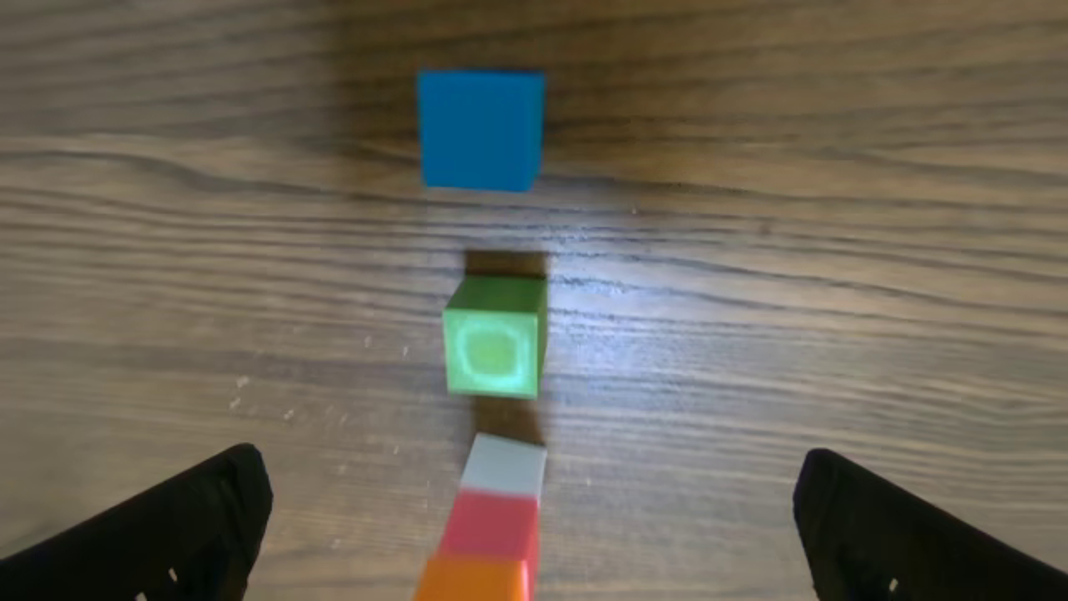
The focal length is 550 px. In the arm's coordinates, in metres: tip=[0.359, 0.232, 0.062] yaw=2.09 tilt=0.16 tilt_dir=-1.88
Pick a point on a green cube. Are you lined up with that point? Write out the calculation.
Green cube: at (498, 306)
Where the gripper would land: (564, 313)
Offset right in the image ≈ -0.016 m
Offset up in the image ≈ 0.009 m
Image right, in the arm's axes = (cos(yaw), sin(yaw)) = (cos(2.09), sin(2.09)) = (-0.496, 0.868)
Image up, in the arm's axes = (-sin(yaw), cos(yaw)) = (-0.868, -0.496)
Move = offset right × image right + offset up × image up = -0.016 × (-0.496, 0.868) + 0.009 × (-0.868, -0.496) = (0.000, -0.018) m
New position = tip + move = (0.359, 0.232) + (0.000, -0.018) = (0.359, 0.214) m
Length of the move = √(0.000² + (-0.018)²) = 0.018 m
Lined up (within 0.02 m)? 0.018 < 0.02, so yes
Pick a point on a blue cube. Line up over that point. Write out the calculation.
Blue cube: at (479, 106)
Where the gripper would land: (564, 313)
Offset right in the image ≈ -0.020 m
Offset up in the image ≈ 0.062 m
Image right, in the arm's axes = (cos(yaw), sin(yaw)) = (cos(2.09), sin(2.09)) = (-0.496, 0.868)
Image up, in the arm's axes = (-sin(yaw), cos(yaw)) = (-0.868, -0.496)
Move = offset right × image right + offset up × image up = -0.020 × (-0.496, 0.868) + 0.062 × (-0.868, -0.496) = (-0.044, -0.048) m
New position = tip + move = (0.359, 0.232) + (-0.044, -0.048) = (0.315, 0.184) m
Length of the move = √((-0.044)² + (-0.048)²) = 0.065 m
Lined up already (within 0.02 m)? 0.065 ≥ 0.02, so no
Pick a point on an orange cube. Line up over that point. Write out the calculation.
Orange cube: at (458, 570)
Where the gripper would land: (564, 313)
Offset right in the image ≈ -0.022 m
Offset up in the image ≈ -0.052 m
Image right, in the arm's axes = (cos(yaw), sin(yaw)) = (cos(2.09), sin(2.09)) = (-0.496, 0.868)
Image up, in the arm's axes = (-sin(yaw), cos(yaw)) = (-0.868, -0.496)
Move = offset right × image right + offset up × image up = -0.022 × (-0.496, 0.868) + (-0.052) × (-0.868, -0.496) = (0.056, 0.007) m
New position = tip + move = (0.359, 0.232) + (0.056, 0.007) = (0.415, 0.239) m
Length of the move = √(0.056² + 0.007²) = 0.056 m
Lined up already (within 0.02 m)? 0.056 ≥ 0.02, so no
